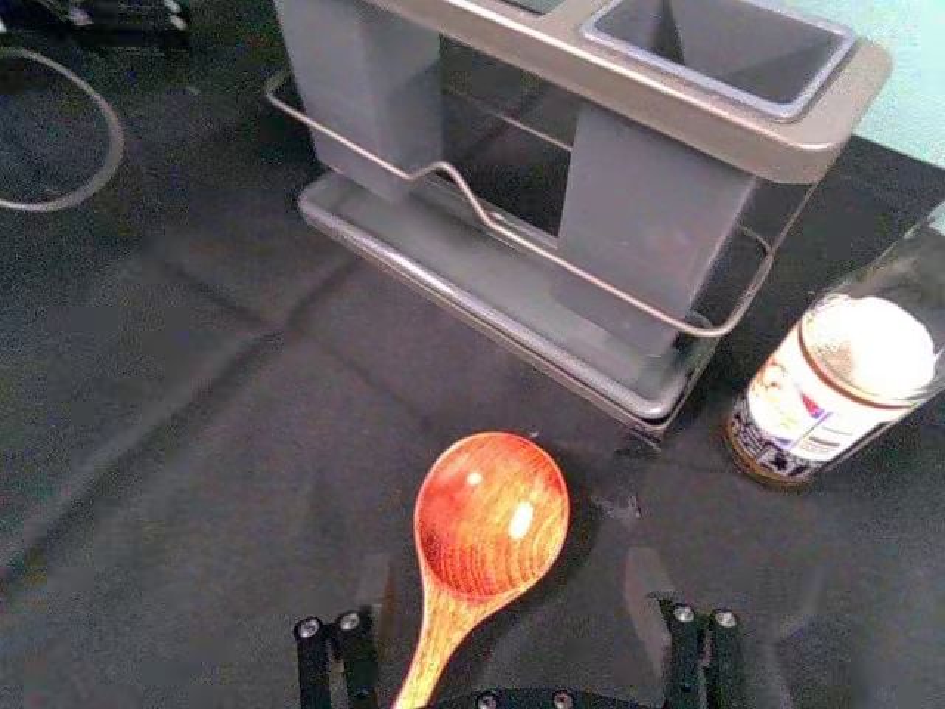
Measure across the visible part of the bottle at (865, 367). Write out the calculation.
Actual size: about 4.7 cm
Edge pixels: (816, 301), (902, 417)
Size in the image = sqrt((902 - 816)^2 + (417 - 301)^2) = 144 px
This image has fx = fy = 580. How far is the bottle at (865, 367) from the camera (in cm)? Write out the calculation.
Distance from the camera = focal length * actual size / size in the image = 580 * 4.7 / 144 = 18.9 cm
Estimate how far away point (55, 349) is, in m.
0.301
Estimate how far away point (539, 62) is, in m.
0.168
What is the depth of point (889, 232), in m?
0.339
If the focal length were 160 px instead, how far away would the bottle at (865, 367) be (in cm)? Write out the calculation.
Distance from the camera = focal length * actual size / size in the image = 160 * 4.7 / 144 = 5.2 cm
